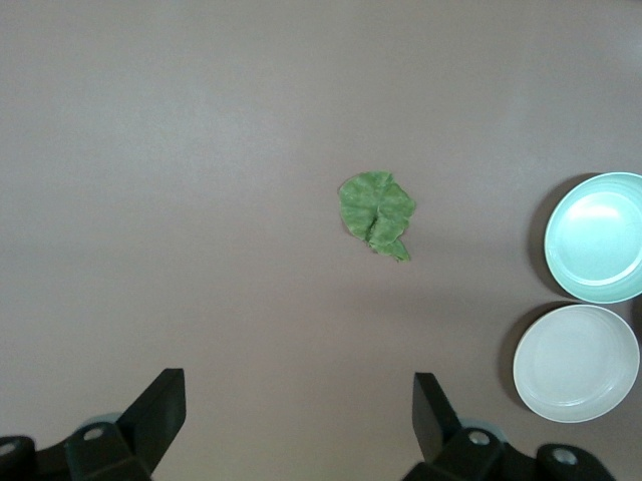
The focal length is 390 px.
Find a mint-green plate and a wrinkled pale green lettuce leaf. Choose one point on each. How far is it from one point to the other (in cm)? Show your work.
Mint-green plate: at (594, 229), depth: about 58.8 cm
Wrinkled pale green lettuce leaf: at (377, 209), depth: about 57.7 cm
Offset across the image: about 33.4 cm
Depth offset = 58.8 - 57.7 = 1.1 cm
Distance = sqrt(offset across the image^2 + depth offset^2) = sqrt(33.4^2 + 1.1^2) = 33.4 cm
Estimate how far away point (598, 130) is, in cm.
57.3
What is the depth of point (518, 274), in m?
0.606
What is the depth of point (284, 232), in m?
0.594
